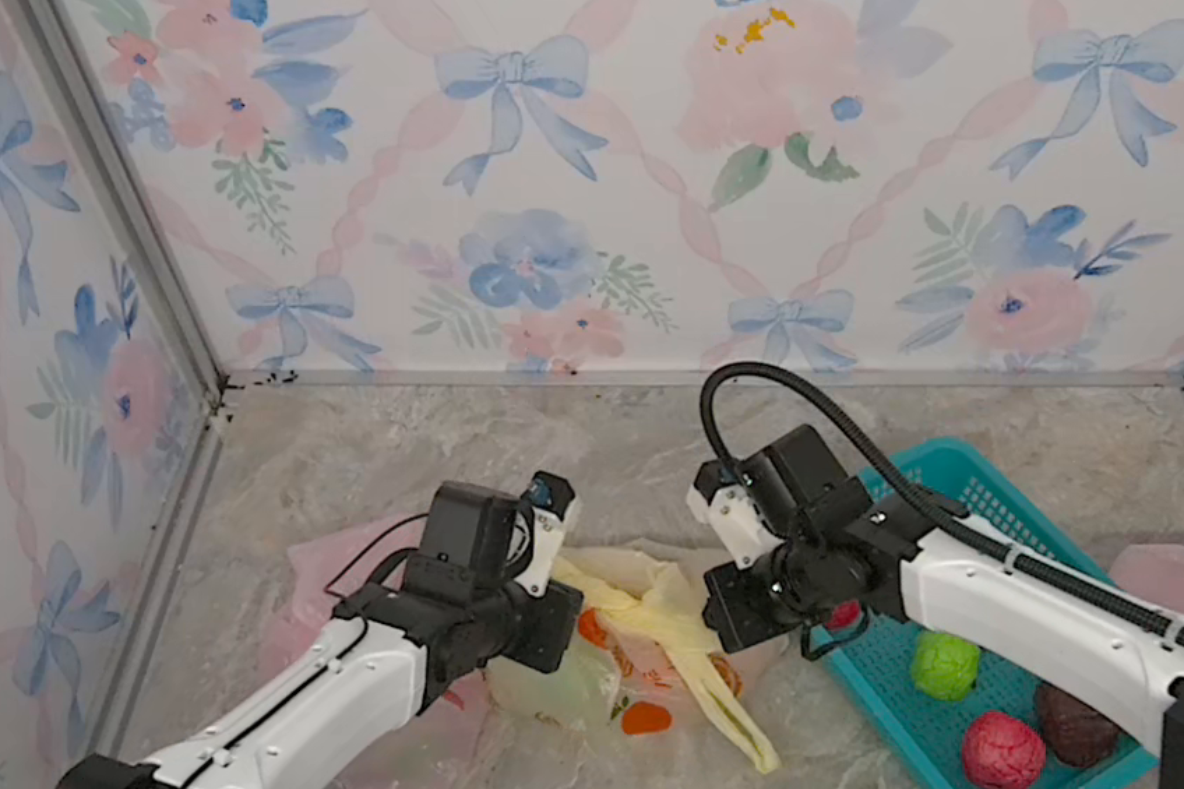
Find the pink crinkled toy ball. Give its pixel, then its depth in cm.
(1003, 751), 87.6 cm
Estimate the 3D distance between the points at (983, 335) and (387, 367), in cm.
71.8
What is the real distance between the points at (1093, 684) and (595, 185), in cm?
73.4
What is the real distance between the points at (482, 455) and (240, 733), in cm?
67.3
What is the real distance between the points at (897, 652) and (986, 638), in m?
0.403
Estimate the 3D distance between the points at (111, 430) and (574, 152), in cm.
55.3
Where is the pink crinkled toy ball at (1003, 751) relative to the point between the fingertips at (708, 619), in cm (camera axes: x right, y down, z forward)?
24.6, 10.8, -2.5
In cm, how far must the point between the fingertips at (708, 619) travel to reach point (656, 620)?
4.6
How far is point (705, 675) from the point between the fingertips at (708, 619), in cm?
4.8
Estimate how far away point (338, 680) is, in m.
0.572
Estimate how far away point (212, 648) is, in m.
1.012
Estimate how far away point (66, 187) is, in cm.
98.2
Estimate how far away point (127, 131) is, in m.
1.022
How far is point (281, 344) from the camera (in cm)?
124.2
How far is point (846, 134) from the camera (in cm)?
103.4
